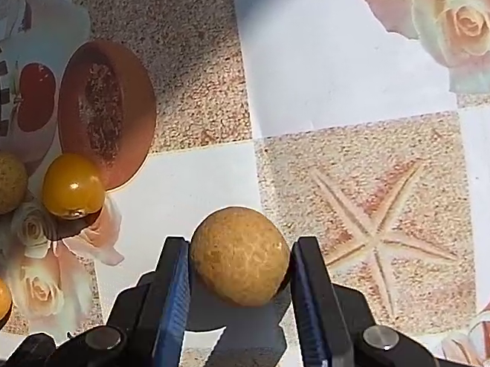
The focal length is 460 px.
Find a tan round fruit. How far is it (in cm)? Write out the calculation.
Location: (239, 256)
Edges: (189, 251), (289, 261)
Size in the image = √((289 - 189)² + (261 - 251)²) = 100 px
True size ≈ 2.5 cm
Depth = focal length · true size / size in the image = 460 · 2.5 / 100 = 11.5 cm
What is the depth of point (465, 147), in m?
0.121
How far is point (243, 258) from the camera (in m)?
0.106
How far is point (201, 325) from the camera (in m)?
0.140
